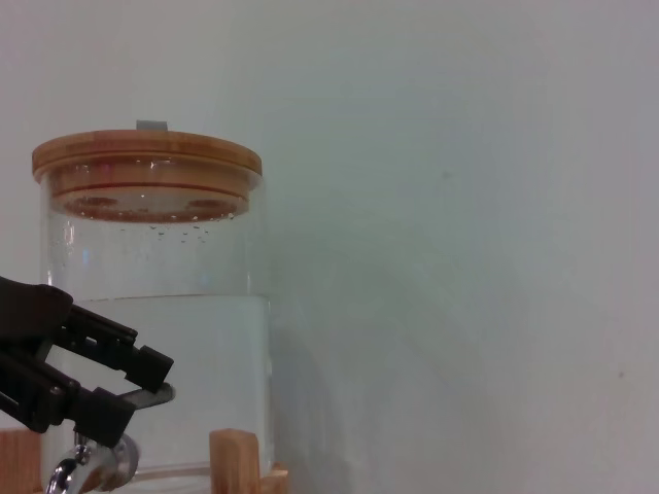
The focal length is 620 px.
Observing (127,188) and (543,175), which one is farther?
(543,175)

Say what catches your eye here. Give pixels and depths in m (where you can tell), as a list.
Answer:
- chrome faucet (97, 462): 0.337 m
- glass jar (155, 308)

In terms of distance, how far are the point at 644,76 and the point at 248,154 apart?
26.4 centimetres

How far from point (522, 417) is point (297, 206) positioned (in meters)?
0.25

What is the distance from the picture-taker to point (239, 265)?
0.42 m

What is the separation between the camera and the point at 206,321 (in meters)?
0.38

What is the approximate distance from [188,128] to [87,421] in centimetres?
39.1

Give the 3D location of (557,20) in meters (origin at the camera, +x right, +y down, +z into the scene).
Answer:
(0.155, -0.161, 0.441)

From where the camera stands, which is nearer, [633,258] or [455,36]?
[633,258]

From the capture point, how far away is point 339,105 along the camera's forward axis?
529 millimetres

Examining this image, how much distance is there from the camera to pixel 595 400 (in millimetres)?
411

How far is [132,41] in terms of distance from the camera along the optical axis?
664 mm

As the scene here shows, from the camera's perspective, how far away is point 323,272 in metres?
0.53

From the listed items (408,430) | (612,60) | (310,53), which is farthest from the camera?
(310,53)

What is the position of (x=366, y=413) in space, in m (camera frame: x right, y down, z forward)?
(0.023, 0.130, 0.497)

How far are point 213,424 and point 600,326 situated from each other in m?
0.26

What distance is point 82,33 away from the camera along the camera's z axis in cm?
70.6

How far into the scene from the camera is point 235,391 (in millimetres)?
387
